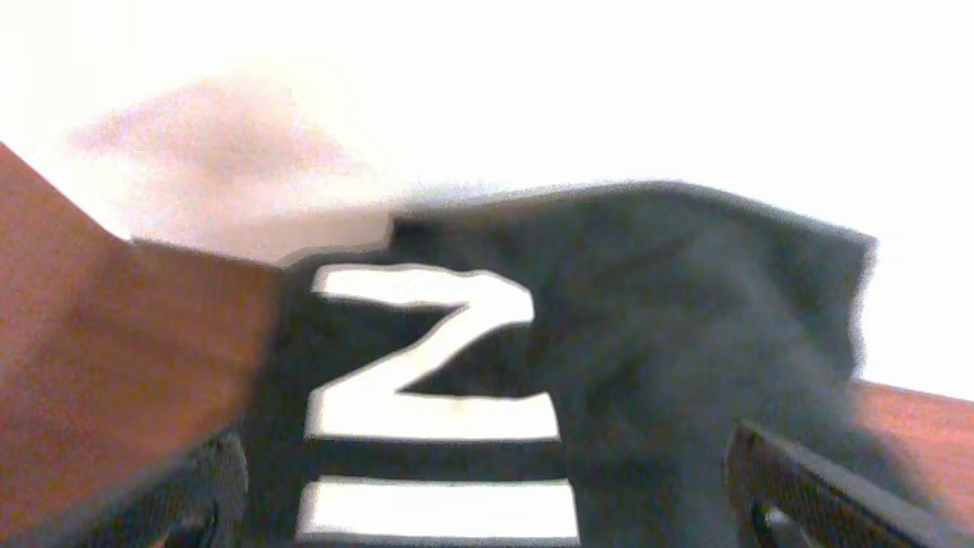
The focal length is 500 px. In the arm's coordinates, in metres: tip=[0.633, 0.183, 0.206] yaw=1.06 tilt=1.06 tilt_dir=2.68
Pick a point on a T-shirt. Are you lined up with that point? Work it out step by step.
T-shirt: pixel (525, 360)
Spot straight below the gripper: (502, 508)
Error right in the picture ≈ 0.009 m
Error up in the picture ≈ 0.044 m
Picture right, in the arm's axes = (cos(yaw), sin(yaw)) = (cos(1.06), sin(1.06)) = (0.489, 0.872)
Picture up, in the arm's axes = (-sin(yaw), cos(yaw)) = (-0.872, 0.489)
Move = error right · picture right + error up · picture up = 0.009 · (0.489, 0.872) + 0.044 · (-0.872, 0.489) = (-0.034, 0.029) m
Goal = tip + move = (0.633, 0.183) + (-0.034, 0.029) = (0.599, 0.212) m
Distance to move = √((-0.034)² + 0.029²) = 0.045 m
Lined up (within 0.02 m)? 0.045 ≥ 0.02, so no
